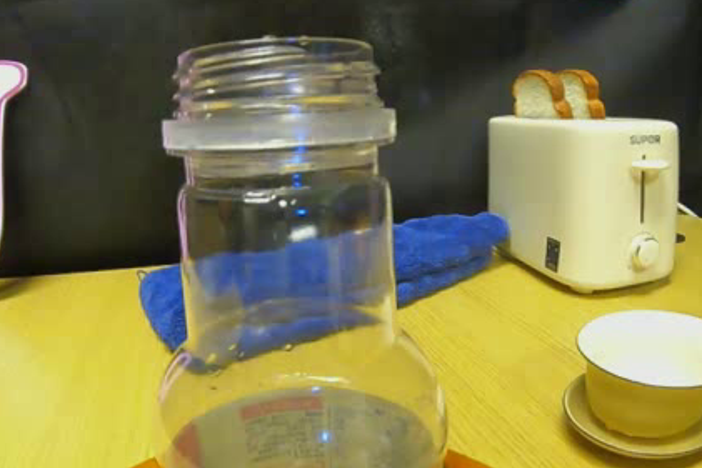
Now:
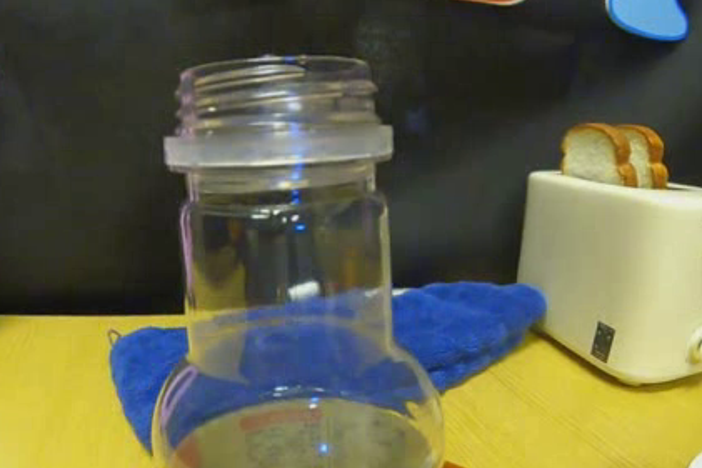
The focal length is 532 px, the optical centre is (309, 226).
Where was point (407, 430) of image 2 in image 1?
moved
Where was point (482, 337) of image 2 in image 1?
[447, 255]
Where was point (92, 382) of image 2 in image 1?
[122, 322]
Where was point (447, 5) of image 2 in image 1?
out of view
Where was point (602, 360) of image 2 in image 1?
[554, 271]
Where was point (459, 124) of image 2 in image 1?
[425, 83]
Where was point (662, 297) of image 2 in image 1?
[598, 210]
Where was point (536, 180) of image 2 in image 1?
[493, 124]
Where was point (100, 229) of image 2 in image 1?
[128, 191]
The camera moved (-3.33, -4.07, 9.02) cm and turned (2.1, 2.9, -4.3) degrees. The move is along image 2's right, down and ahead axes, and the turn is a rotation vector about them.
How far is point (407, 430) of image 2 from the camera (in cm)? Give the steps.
Match in image 1: it moved, so can't triangulate
Depth ≈ 9.2 cm
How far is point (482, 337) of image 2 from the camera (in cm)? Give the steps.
Match in image 1: (447, 255)
Lens distortion: too large to triangulate
Depth ≈ 39.2 cm
